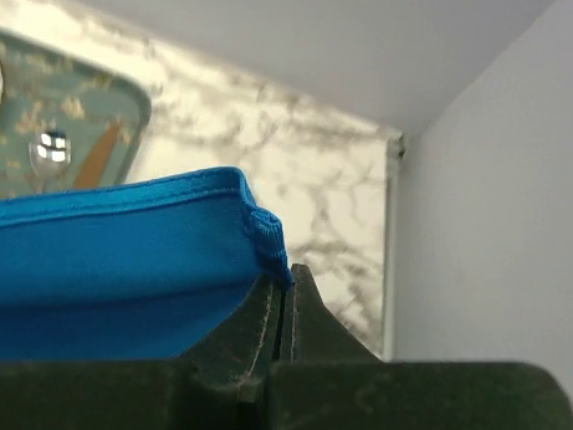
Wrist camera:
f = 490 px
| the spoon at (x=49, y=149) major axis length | 5.1 cm |
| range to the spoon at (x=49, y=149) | 47.7 cm |
